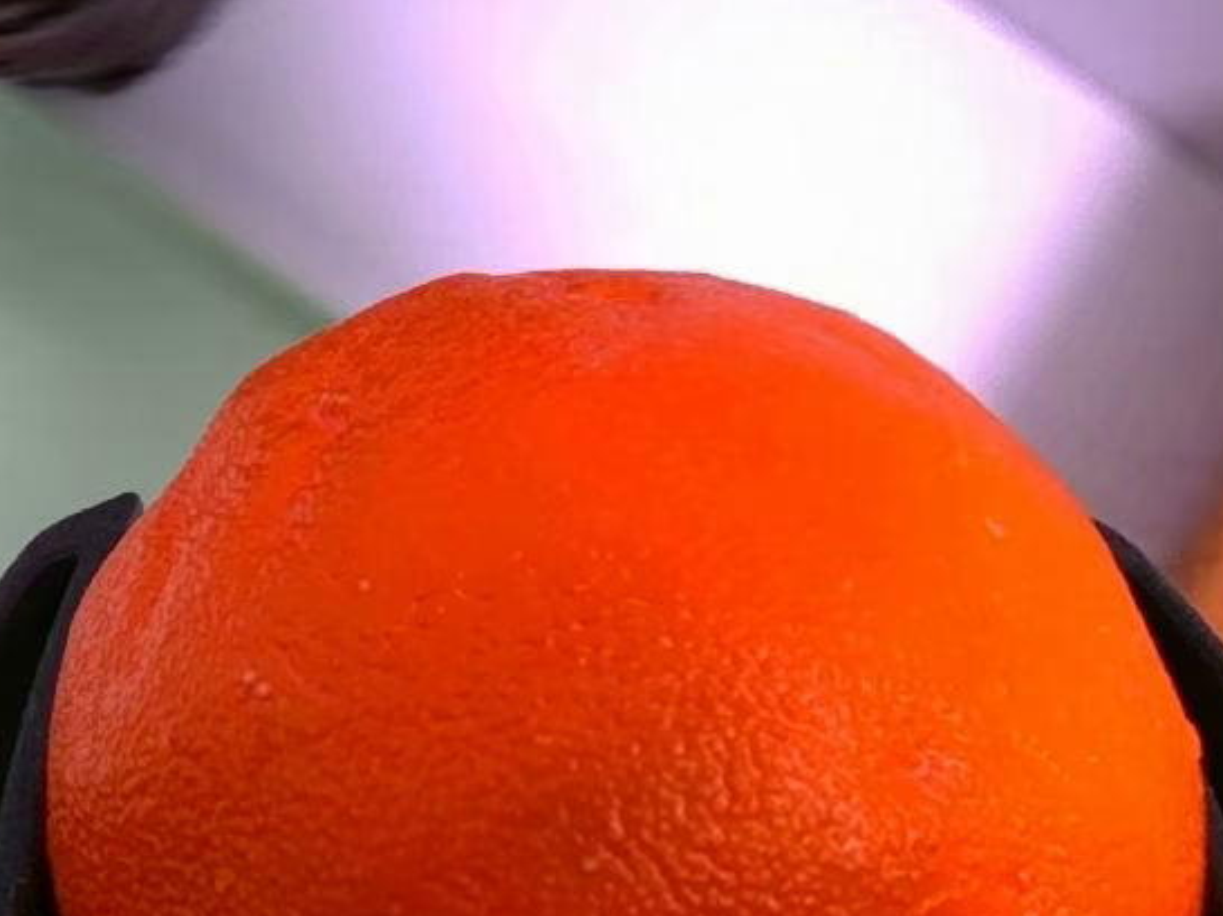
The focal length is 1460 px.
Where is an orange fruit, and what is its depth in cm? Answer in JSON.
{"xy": [635, 798], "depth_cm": 6.8}
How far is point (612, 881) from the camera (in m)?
0.068
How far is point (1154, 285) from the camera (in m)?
0.358
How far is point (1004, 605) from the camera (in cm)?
7.6
